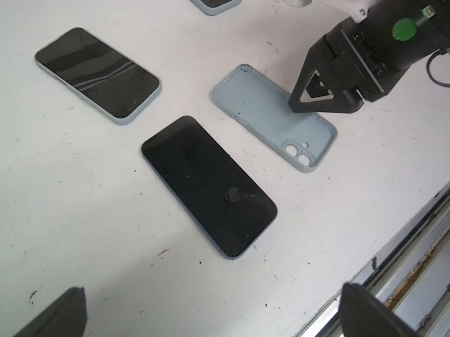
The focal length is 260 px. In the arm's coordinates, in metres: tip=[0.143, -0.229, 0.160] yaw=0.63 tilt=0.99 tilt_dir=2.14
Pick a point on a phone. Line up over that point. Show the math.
Phone: at (221, 196)
Spot straight below the gripper: (196, 309)
Error right in the image ≈ 0.023 m
Error up in the image ≈ 0.094 m
Image right, in the arm's axes = (cos(yaw), sin(yaw)) = (cos(0.63), sin(0.63)) = (0.808, 0.589)
Image up, in the arm's axes = (-sin(yaw), cos(yaw)) = (-0.589, 0.808)
Move = error right × image right + error up × image up = 0.023 × (0.808, 0.589) + 0.094 × (-0.589, 0.808) = (-0.037, 0.089) m
Goal = tip + move = (0.143, -0.229) + (-0.037, 0.089) = (0.106, -0.140) m
Distance to move = √((-0.037)² + 0.089²) = 0.096 m
Already lined up (within 0.02 m)? 0.096 ≥ 0.02, so no
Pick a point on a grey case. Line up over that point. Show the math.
Grey case: at (247, 95)
Spot straight below the gripper: (196, 309)
Error right in the image ≈ 0.058 m
Error up in the image ≈ 0.221 m
Image right, in the arm's axes = (cos(yaw), sin(yaw)) = (cos(0.63), sin(0.63)) = (0.808, 0.589)
Image up, in the arm's axes = (-sin(yaw), cos(yaw)) = (-0.589, 0.808)
Move = error right × image right + error up × image up = 0.058 × (0.808, 0.589) + 0.221 × (-0.589, 0.808) = (-0.083, 0.213) m
Goal = tip + move = (0.143, -0.229) + (-0.083, 0.213) = (0.060, -0.016) m
Distance to move = √((-0.083)² + 0.213²) = 0.229 m
Already lined up (within 0.02 m)? 0.229 ≥ 0.02, so no
